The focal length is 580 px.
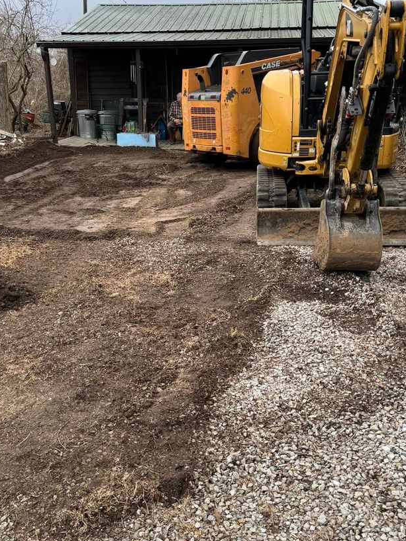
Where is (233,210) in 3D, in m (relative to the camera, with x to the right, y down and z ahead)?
(0.46, -0.92, 8.94)

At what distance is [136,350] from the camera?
4.49 metres

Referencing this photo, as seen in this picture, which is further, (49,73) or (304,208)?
(49,73)

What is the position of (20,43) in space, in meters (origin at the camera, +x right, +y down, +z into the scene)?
(-5.96, -7.41, 18.95)

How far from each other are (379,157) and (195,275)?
3.06 meters

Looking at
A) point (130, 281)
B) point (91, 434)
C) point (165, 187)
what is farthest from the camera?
point (165, 187)

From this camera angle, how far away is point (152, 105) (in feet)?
63.1

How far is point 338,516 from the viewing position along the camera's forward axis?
2.86 meters

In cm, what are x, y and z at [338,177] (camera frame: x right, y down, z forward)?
(132, -90, 572)

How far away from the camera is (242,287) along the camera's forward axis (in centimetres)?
571

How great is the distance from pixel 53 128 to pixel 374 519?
629 inches

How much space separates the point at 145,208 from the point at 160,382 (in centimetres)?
571

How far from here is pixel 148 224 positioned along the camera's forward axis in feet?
27.4

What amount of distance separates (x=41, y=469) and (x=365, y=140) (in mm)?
3525

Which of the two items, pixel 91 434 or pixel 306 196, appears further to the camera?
pixel 306 196

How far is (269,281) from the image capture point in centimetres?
576

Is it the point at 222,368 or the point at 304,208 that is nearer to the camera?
the point at 222,368

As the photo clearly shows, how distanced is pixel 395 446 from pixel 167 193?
25.3ft

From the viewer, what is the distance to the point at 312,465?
3.22m

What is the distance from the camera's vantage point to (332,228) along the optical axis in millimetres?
5324

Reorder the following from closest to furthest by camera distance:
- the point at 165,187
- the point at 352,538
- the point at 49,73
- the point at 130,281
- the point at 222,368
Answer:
the point at 352,538
the point at 222,368
the point at 130,281
the point at 165,187
the point at 49,73

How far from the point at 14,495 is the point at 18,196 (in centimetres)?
800

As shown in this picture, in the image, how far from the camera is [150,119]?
1928cm
